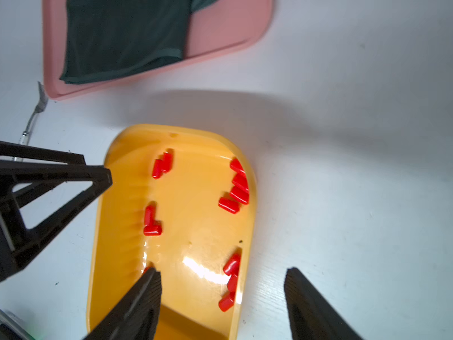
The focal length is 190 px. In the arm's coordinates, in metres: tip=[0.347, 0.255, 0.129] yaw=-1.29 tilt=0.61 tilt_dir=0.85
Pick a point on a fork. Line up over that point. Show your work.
Fork: at (38, 109)
Going straight down, the gripper lands at: (259, 223)
Gap right in the picture ≈ -0.395 m
Gap up in the picture ≈ 0.158 m
Picture right, in the arm's axes = (cos(yaw), sin(yaw)) = (cos(-1.29), sin(-1.29)) = (0.277, -0.961)
Picture up, in the arm's axes = (-sin(yaw), cos(yaw)) = (0.961, 0.277)
Move = gap right × picture right + gap up × picture up = -0.395 × (0.277, -0.961) + 0.158 × (0.961, 0.277) = (0.042, 0.423) m
New position = tip + move = (0.347, 0.255) + (0.042, 0.423) = (0.389, 0.678) m
Length of the move = √(0.042² + 0.423²) = 0.425 m
Already lined up (within 0.02 m)? 0.425 ≥ 0.02, so no
